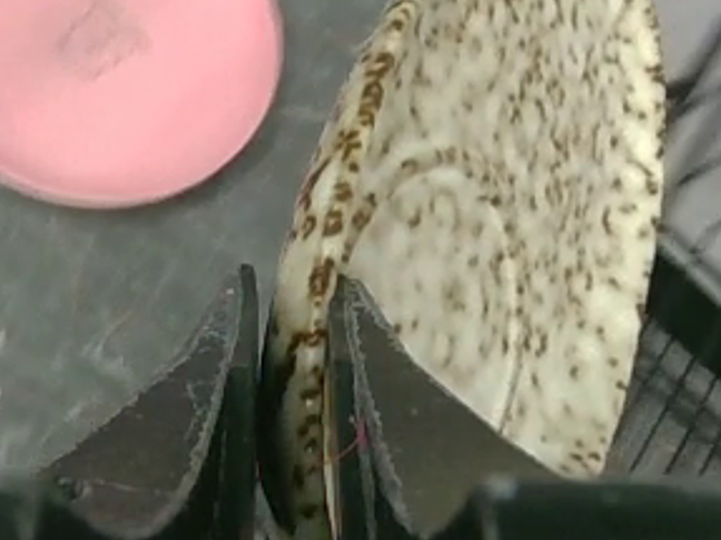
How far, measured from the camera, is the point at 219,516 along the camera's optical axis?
8.5 cm

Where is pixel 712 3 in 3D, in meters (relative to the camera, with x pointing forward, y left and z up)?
(0.528, -0.190, 0.144)

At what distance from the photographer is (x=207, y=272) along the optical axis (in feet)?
1.727

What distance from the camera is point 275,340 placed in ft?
0.433

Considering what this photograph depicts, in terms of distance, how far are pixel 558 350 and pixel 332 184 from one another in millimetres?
101

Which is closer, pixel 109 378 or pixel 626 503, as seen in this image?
pixel 626 503

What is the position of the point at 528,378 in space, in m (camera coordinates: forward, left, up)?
(0.211, -0.035, -0.022)

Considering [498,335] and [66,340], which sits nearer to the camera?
[498,335]

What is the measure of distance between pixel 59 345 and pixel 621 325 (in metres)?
0.332

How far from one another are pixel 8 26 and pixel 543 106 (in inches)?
15.35

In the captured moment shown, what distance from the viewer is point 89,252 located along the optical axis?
0.506m

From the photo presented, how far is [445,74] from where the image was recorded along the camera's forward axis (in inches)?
6.97

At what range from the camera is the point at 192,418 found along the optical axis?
93mm

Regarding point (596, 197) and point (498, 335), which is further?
point (596, 197)

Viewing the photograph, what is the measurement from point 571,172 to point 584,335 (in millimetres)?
37

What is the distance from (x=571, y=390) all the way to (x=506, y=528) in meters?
0.188

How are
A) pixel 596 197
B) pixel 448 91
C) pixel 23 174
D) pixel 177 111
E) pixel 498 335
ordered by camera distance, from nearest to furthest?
1. pixel 448 91
2. pixel 498 335
3. pixel 596 197
4. pixel 23 174
5. pixel 177 111

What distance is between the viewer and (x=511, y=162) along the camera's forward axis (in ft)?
0.657

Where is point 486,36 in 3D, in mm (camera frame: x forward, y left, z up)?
(188, -24, 45)

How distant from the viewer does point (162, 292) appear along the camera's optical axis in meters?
0.515

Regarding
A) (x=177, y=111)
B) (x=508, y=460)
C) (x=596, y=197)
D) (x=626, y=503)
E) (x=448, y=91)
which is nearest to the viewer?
(x=626, y=503)

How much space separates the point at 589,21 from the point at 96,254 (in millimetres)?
343

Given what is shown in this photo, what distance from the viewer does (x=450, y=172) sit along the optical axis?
18.2 cm
